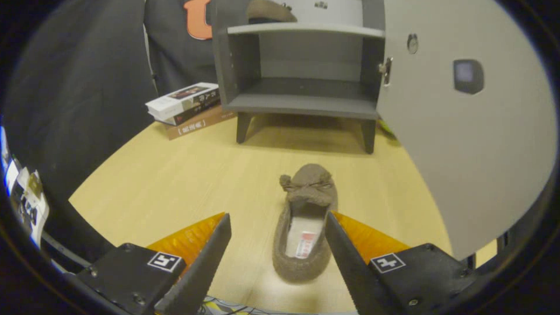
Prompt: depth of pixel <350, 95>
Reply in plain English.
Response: The estimated depth of pixel <350, 95> from the camera is 456 mm.

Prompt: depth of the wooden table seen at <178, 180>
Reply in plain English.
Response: The estimated depth of the wooden table seen at <178, 180> from the camera is 378 mm.

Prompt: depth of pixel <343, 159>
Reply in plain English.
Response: The estimated depth of pixel <343, 159> from the camera is 439 mm.

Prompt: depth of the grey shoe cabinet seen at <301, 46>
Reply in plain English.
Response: The estimated depth of the grey shoe cabinet seen at <301, 46> from the camera is 517 mm.

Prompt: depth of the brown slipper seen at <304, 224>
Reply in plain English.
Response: The estimated depth of the brown slipper seen at <304, 224> from the camera is 256 mm.

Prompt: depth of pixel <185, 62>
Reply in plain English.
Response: The estimated depth of pixel <185, 62> from the camera is 705 mm.

